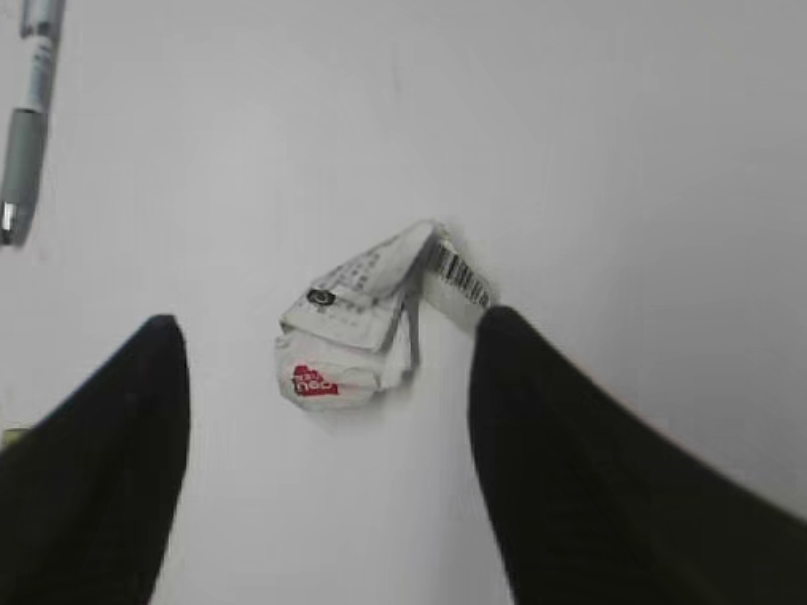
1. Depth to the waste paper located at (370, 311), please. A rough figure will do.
Approximately 27cm
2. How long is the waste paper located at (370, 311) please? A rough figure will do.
Approximately 8cm
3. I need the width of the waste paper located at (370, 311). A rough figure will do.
Approximately 5cm
